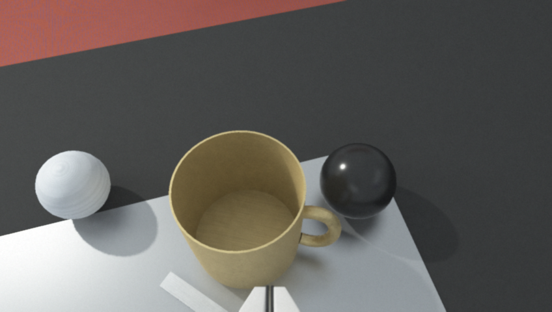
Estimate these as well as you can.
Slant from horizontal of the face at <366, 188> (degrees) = 37
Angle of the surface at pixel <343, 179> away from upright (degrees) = 53
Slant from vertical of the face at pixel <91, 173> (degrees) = 41
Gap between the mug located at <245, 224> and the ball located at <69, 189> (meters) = 0.079
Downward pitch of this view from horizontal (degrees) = 59
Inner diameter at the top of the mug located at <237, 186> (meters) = 0.095
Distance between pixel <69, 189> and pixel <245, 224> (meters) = 0.152
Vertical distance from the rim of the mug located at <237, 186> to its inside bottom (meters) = 0.095
